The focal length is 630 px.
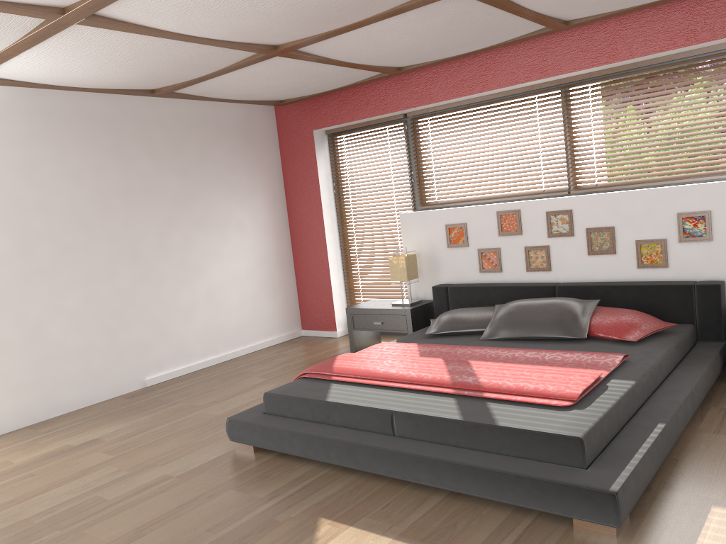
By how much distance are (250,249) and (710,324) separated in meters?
4.03

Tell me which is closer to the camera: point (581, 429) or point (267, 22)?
point (581, 429)

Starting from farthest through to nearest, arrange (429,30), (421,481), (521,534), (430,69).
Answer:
(430,69)
(429,30)
(421,481)
(521,534)

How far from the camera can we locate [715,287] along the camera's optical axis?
13.1 feet

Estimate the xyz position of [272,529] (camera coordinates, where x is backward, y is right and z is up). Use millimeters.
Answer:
(-2642, -380, -1083)

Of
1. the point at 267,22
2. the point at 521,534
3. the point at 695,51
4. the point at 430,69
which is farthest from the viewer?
the point at 430,69

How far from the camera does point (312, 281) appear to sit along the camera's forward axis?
258 inches

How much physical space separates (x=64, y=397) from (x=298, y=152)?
3.16 meters

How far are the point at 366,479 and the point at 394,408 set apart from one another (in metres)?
0.36

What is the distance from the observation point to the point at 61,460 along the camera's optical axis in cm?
376

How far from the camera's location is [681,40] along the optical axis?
4140mm

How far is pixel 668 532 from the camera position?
7.53ft

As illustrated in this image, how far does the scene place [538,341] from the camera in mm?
4078

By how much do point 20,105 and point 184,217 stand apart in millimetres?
1564

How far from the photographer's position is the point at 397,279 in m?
5.37

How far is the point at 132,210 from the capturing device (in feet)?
17.2

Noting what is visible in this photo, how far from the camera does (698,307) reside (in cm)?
406

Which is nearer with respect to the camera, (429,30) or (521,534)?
(521,534)

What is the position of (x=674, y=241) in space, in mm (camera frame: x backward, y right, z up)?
(-4259, 2111, 204)

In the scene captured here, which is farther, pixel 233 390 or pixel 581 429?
pixel 233 390

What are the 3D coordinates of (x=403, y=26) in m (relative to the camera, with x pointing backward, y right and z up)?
(-3.80, 0.24, 1.48)

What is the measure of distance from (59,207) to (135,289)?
35.0 inches

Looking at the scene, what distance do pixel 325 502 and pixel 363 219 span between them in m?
3.83
